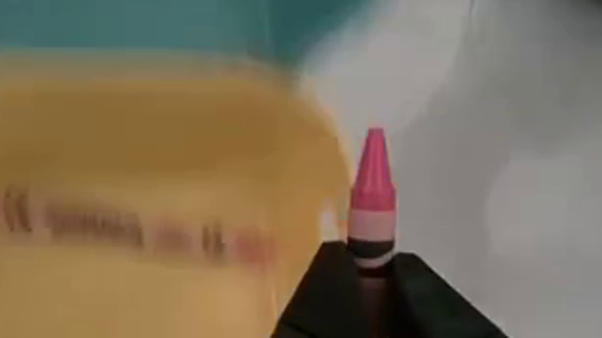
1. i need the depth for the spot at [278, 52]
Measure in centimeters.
23.2 cm from the camera.
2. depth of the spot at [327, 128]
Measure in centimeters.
Estimated at 17.3 cm.
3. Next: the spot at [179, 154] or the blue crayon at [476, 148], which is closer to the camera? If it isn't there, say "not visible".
not visible
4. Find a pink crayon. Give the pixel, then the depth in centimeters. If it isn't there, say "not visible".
[369, 204], 9.6 cm
